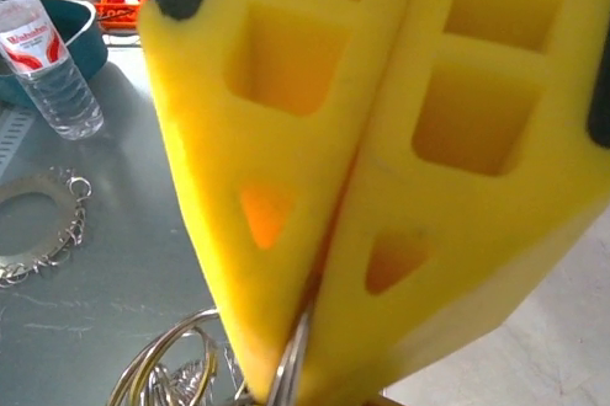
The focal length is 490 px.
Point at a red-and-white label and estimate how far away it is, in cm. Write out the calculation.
Position in the image: (25, 42)
Opposite edges: (5, 56), (59, 36)
Size in the image = sqrt((59 - 5)**2 + (56 - 36)**2) = 58 px
Real size ~ 5.8 cm
Distance from the camera = focal length * real size / size in the image = 490 * 5.8 / 58 = 49.0 cm
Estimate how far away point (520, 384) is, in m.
0.416
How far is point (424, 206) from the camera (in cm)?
4.3
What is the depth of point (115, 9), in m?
0.748
